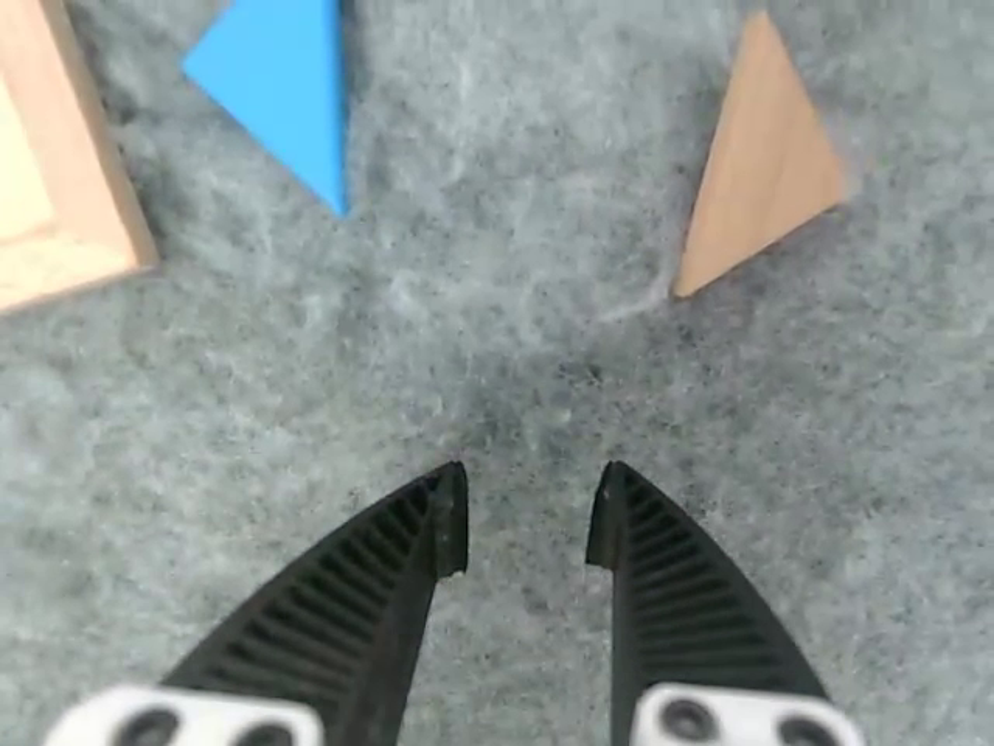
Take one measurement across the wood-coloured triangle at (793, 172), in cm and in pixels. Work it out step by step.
True span ≈ 2.5 cm
Endpoints: (710, 150), (848, 188)
Apparent span = √((848 - 710)² + (188 - 150)²) = 143 px
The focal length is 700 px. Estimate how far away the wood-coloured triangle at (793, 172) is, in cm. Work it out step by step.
Distance = focal length × true span / apparent span = 700 × 2.5 / 143 = 12.2 cm
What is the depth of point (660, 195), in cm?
13.0
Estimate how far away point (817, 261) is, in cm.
13.5
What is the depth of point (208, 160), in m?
0.12
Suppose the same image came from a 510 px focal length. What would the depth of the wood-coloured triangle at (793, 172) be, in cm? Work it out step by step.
Distance = focal length × true span / apparent span = 510 × 2.5 / 143 = 8.9 cm
